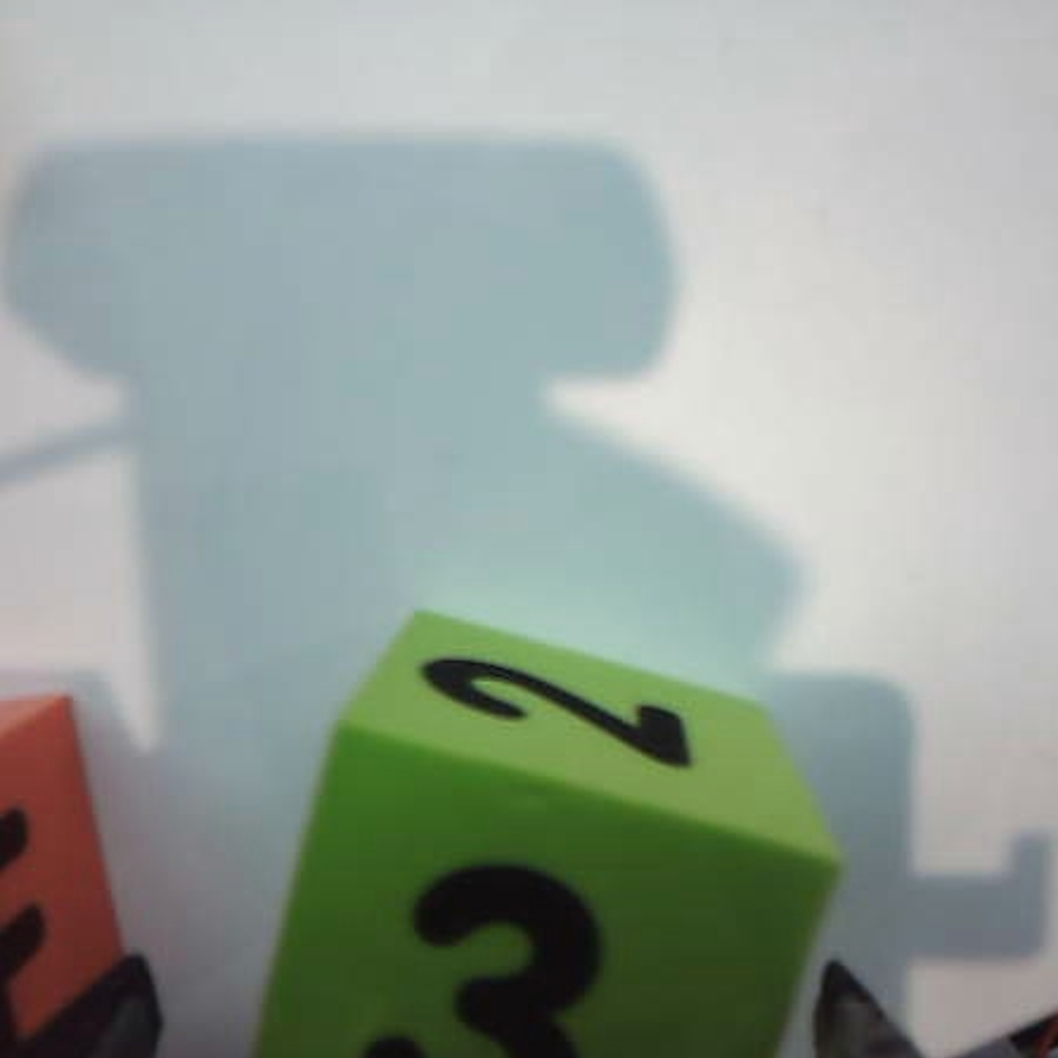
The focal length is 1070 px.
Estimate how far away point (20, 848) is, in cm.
12.9
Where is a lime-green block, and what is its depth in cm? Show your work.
Position in the image: (569, 869)
Edge pixels: (301, 863), (790, 996)
Size in the image = sqrt((790 - 301)^2 + (996 - 863)^2) = 507 px
Real size: about 4.8 cm
Distance = focal length * real size / size in the image = 1070 * 4.8 / 507 = 10.1 cm
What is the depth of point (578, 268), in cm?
13.9
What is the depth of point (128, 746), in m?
0.150
